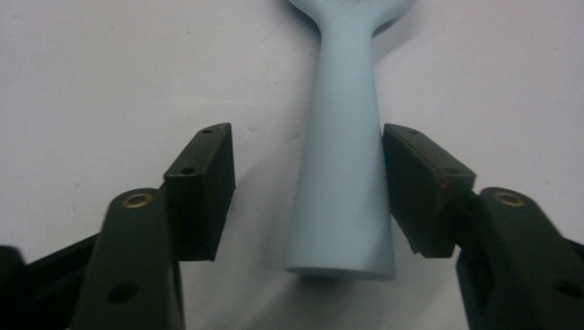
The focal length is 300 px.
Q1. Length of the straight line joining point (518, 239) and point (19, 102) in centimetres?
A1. Approximately 17.1cm

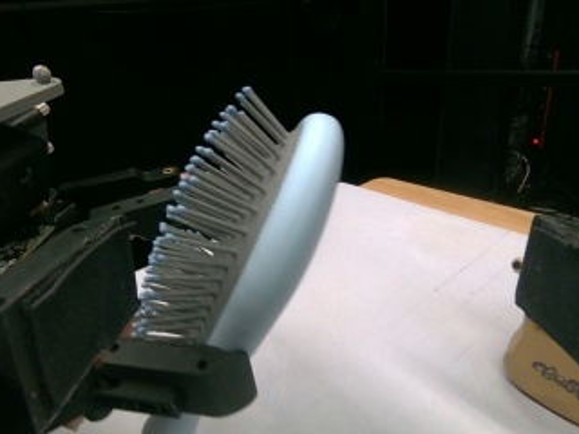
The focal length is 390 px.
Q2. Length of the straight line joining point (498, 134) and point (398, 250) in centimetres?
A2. Approximately 155.0cm

